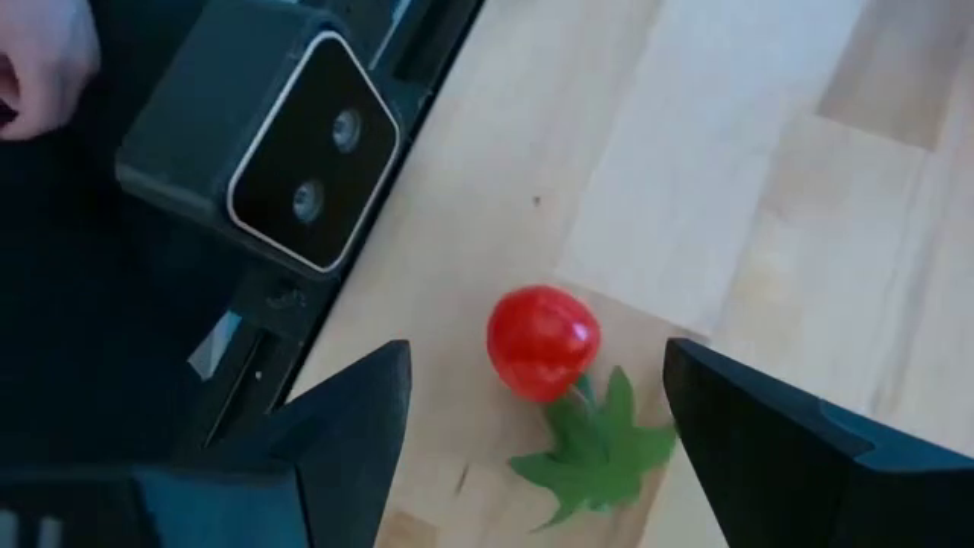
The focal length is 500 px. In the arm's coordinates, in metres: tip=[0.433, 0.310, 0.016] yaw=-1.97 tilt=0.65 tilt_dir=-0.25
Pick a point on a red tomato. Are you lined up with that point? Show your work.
Red tomato: pixel (542, 328)
Spot straight below the gripper: (541, 362)
Error right in the image ≈ 0.000 m
Error up in the image ≈ 0.008 m
Image right, in the arm's axes = (cos(yaw), sin(yaw)) = (cos(-1.97), sin(-1.97)) = (-0.389, -0.921)
Image up, in the arm's axes = (-sin(yaw), cos(yaw)) = (0.921, -0.389)
Move = error right · image right + error up · image up = 0.000 · (-0.389, -0.921) + 0.008 · (0.921, -0.389) = (0.007, -0.003) m
Goal = tip + move = (0.433, 0.310) + (0.007, -0.003) = (0.440, 0.307) m
Length of the move = √(0.007² + (-0.003)²) = 0.008 m
Lined up (within 0.02 m)? 0.008 < 0.02, so yes
